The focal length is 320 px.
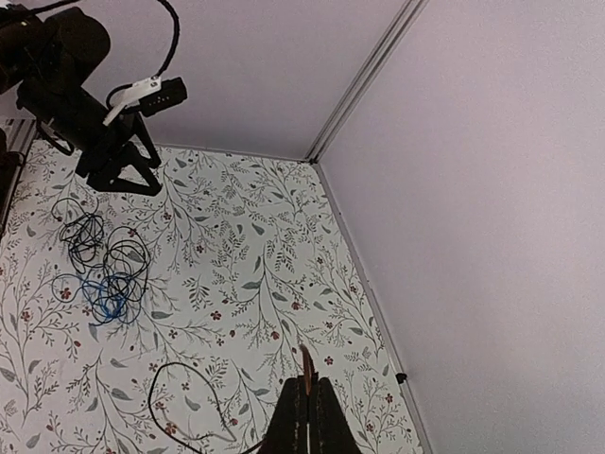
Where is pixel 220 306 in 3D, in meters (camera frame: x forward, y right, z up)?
(0.511, -0.137, -0.135)

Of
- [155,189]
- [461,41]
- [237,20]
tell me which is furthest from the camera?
[237,20]

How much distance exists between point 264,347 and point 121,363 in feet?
0.753

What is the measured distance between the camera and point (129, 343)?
40.4 centimetres

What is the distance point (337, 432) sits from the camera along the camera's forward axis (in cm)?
6.3

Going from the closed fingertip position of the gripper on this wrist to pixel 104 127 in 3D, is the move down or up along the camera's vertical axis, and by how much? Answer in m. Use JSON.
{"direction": "up", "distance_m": 0.157}

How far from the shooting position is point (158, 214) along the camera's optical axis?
0.560 metres

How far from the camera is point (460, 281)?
1.670 feet

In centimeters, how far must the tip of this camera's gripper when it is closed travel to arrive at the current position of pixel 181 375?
40.5

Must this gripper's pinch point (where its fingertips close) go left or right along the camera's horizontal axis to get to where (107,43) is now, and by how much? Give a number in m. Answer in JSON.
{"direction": "left", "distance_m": 0.186}

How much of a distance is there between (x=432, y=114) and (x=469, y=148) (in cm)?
11.2

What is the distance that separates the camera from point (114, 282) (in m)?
0.448

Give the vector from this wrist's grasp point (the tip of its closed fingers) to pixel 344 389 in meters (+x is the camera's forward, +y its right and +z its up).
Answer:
(0.420, 0.070, -0.235)

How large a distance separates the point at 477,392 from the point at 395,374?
185mm

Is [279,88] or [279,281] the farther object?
[279,88]

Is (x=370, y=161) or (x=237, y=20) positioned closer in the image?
(x=237, y=20)

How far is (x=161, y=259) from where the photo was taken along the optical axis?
0.512 metres

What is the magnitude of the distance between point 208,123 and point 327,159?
333 millimetres

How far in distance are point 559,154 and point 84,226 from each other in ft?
2.506

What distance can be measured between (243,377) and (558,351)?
478 mm

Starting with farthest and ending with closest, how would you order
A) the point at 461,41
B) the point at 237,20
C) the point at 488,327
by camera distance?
the point at 237,20, the point at 461,41, the point at 488,327

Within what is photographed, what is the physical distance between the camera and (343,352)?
0.559 meters

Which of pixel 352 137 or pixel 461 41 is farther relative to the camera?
pixel 352 137

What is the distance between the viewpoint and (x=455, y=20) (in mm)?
493

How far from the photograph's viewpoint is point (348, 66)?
2.276ft

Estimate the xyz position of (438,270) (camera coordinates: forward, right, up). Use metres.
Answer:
(0.553, 0.247, -0.082)

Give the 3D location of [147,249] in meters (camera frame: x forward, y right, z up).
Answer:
(0.509, -0.267, -0.041)
